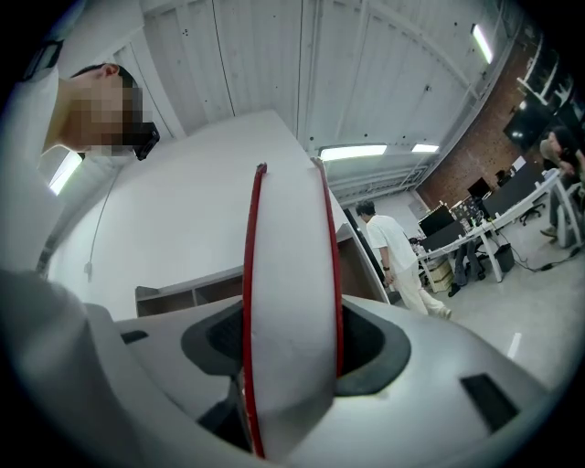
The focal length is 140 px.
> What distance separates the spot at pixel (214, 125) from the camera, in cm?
Estimated at 110.7 centimeters.
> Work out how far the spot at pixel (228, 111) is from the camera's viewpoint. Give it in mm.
It's 1134 millimeters away.
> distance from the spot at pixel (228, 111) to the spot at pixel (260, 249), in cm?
Close to 180.4 centimeters.
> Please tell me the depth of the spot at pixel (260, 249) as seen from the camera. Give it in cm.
The camera is 9.5 centimeters from the spot at pixel (260, 249).
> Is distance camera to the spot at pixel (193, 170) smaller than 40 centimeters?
No.
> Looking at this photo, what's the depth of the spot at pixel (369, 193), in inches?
Its depth is about 146.8 inches.
